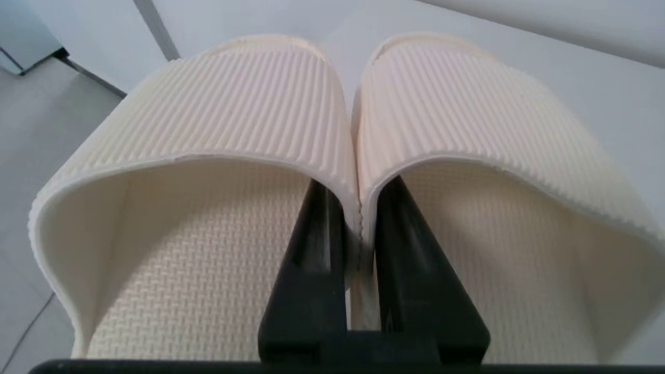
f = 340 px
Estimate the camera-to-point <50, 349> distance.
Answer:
Roughly 1.067 metres.
